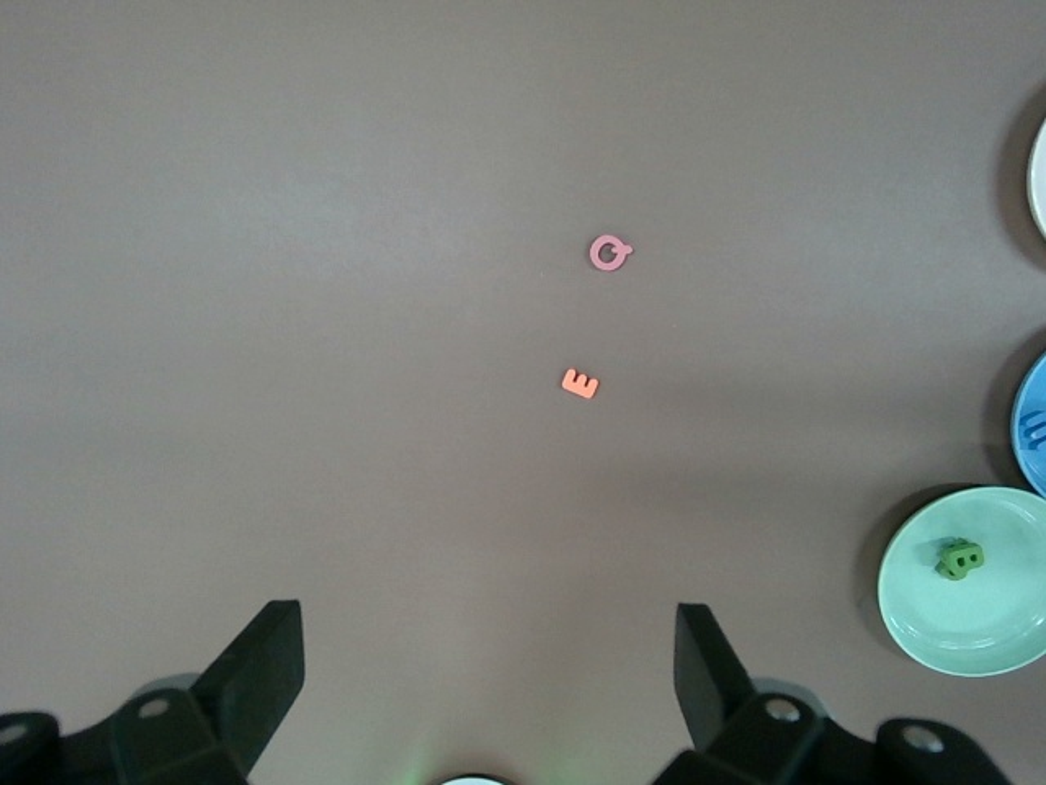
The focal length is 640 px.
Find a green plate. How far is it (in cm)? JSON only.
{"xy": [978, 625], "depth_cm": 64.5}
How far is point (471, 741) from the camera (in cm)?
69.4
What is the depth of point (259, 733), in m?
0.127
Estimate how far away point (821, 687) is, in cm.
66.6
